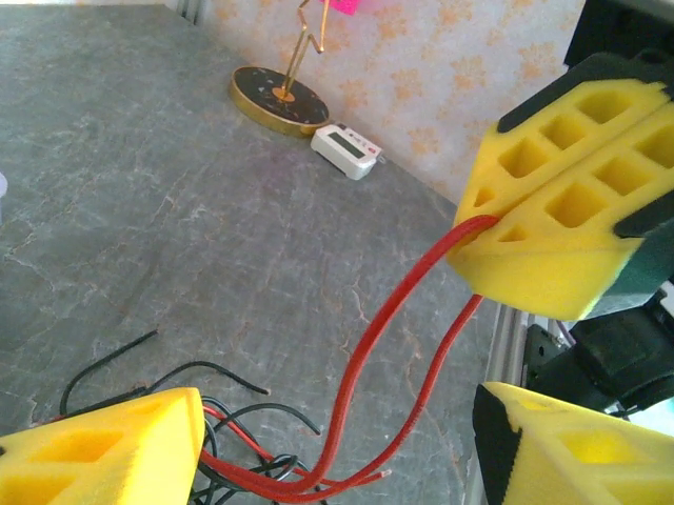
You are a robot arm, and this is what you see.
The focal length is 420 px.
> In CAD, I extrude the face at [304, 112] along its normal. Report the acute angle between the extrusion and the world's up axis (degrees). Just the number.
0
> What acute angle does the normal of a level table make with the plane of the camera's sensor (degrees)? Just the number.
39
